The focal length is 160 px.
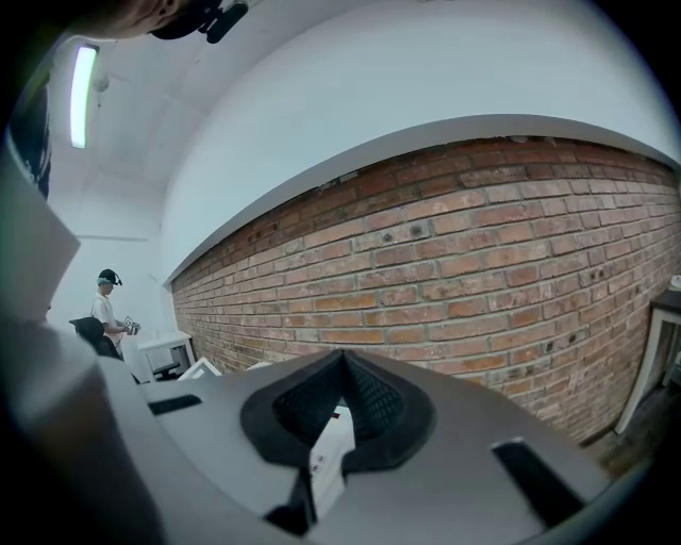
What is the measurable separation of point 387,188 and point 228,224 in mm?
686

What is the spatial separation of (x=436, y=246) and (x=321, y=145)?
437mm

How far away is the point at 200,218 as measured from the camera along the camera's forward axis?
2.492ft

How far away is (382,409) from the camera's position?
64 mm

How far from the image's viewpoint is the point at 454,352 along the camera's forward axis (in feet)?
1.258

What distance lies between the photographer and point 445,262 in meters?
0.400

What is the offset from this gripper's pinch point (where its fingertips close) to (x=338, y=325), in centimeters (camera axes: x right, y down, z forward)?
(-0.6, 13.1, 43.3)

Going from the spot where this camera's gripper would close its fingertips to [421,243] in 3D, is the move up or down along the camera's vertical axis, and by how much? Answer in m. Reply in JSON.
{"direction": "up", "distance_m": 0.135}

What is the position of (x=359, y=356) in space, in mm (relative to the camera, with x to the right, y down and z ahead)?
(11, 55, 98)

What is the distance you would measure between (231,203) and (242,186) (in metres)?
0.095

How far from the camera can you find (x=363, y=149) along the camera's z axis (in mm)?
367

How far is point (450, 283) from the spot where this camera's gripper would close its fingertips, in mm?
419

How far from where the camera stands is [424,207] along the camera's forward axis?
42.0 centimetres

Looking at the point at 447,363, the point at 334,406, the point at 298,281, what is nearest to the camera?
the point at 334,406

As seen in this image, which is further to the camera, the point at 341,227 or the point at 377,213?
the point at 341,227

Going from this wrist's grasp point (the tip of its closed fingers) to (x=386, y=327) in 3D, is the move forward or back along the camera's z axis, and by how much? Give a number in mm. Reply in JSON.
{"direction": "forward", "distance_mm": 365}

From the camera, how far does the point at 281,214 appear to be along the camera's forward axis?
0.648 meters

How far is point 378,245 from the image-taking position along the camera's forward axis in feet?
1.576

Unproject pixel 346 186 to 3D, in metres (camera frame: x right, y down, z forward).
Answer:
(0.013, -0.296, 0.520)

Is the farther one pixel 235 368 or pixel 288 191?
pixel 235 368

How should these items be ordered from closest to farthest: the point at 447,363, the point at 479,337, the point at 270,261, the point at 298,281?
the point at 479,337 → the point at 447,363 → the point at 298,281 → the point at 270,261

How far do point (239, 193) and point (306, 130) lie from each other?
367 mm

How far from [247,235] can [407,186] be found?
2.514ft

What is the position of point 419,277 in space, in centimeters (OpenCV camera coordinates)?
(21.9, 1.5, 43.0)

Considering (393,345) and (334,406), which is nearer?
(334,406)

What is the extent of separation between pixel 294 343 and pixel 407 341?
1.470 ft

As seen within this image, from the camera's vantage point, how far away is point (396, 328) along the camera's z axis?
1.503 ft
